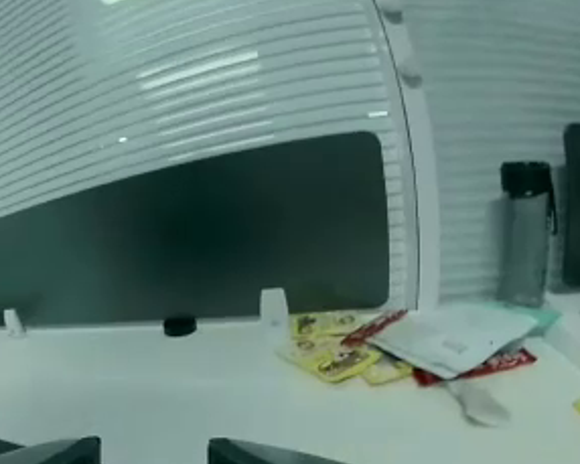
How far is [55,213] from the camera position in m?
0.41

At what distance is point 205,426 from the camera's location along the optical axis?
0.24 metres

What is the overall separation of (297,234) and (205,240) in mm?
126

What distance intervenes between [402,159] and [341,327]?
238 millimetres

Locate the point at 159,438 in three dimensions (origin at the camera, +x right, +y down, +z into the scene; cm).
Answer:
(-10.2, 18.3, 21.6)

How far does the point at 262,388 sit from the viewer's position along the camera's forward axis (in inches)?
11.67

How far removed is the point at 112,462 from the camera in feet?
0.59

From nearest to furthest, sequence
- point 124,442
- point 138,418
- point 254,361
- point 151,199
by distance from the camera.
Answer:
point 124,442, point 138,418, point 254,361, point 151,199

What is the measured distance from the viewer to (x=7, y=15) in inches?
15.06

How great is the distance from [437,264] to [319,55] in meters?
0.33

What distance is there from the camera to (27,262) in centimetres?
41.5

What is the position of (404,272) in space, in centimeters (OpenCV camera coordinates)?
(16.5, 5.4, 46.6)

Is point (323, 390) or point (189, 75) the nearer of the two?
point (323, 390)

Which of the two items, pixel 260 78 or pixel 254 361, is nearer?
pixel 254 361

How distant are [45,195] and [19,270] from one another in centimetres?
15.9

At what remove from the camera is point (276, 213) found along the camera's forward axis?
42.6 cm

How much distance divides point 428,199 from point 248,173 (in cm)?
24.9

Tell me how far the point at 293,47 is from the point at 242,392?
44.6cm

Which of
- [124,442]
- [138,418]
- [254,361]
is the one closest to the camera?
[124,442]

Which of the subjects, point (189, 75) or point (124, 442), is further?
point (189, 75)

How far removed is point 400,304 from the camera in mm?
470

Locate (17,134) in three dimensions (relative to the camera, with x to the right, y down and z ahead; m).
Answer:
(-0.475, -0.212, 0.415)

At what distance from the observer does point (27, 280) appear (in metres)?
0.42
